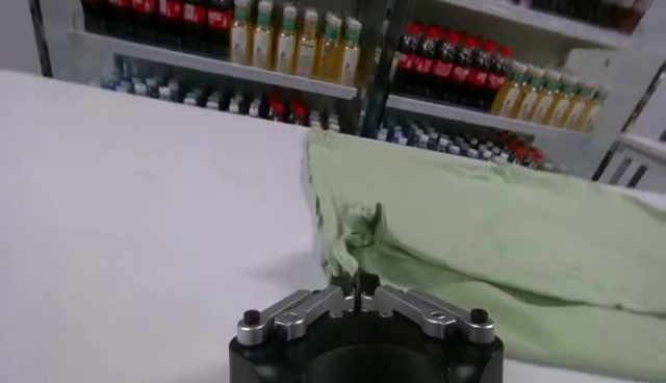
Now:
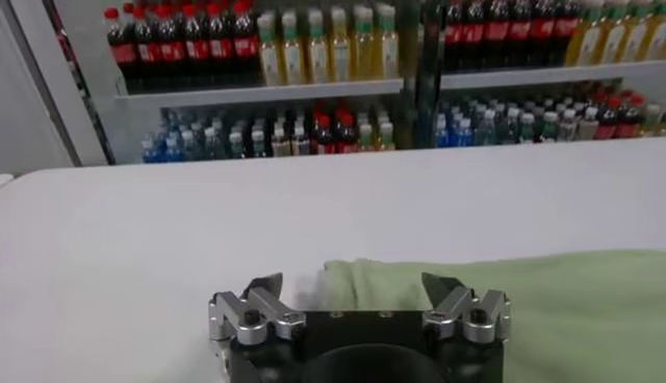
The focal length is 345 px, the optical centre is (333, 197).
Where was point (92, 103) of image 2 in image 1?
[42, 30]
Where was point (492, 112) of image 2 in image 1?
[427, 137]
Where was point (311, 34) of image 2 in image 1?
[283, 26]
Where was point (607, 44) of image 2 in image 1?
[523, 104]
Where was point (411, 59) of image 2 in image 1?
[367, 73]
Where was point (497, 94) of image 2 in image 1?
[434, 123]
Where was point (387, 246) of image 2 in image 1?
[301, 188]
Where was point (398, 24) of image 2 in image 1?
[361, 39]
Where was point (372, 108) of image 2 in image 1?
[324, 108]
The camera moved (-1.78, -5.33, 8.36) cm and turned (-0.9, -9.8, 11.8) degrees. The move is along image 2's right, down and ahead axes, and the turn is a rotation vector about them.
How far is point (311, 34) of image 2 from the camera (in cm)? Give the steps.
In image 1: (283, 26)
Lens distortion: small
Without the rotation = (283, 26) rotated by (0.9, 9.8, -11.8) degrees = (308, 30)
Parallax in y = 30 − 34 = -4 px, too small to triangulate
Estimated depth ≈ 100.7 cm
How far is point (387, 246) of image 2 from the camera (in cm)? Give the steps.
In image 1: (301, 188)
Lens distortion: small
Without the rotation = (301, 188) rotated by (0.9, 9.8, -11.8) degrees = (358, 183)
Parallax in y = 183 − 246 = -63 px
Pixels from centre = 183 − 197 = -14 px
Depth = (focal length × move down − pixels from centre × move ahead) ÷ parallax = (345 × (-5.33) − (-14) × 8.36) ÷ (-63) = (-1838.85 − (-117.04)) ÷ (-63) = -1721.81 ÷ (-63) = 27.3 cm
